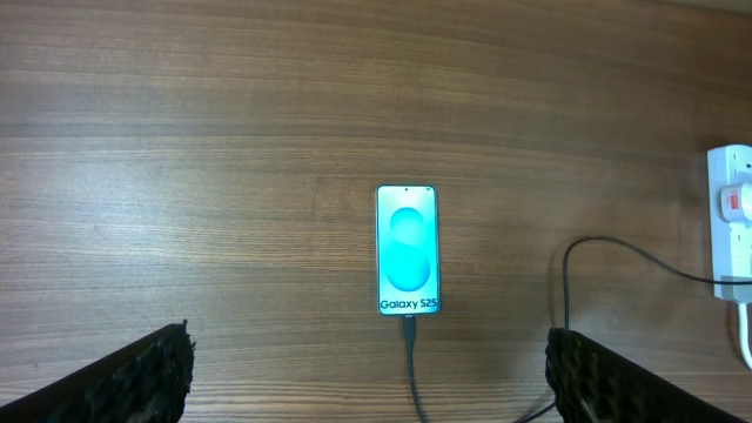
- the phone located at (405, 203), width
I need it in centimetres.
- I'd estimate 6.9 cm.
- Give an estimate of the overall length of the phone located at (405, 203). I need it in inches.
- Around 5.7 in, longest side.
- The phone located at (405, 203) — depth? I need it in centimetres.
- Around 43.6 cm.
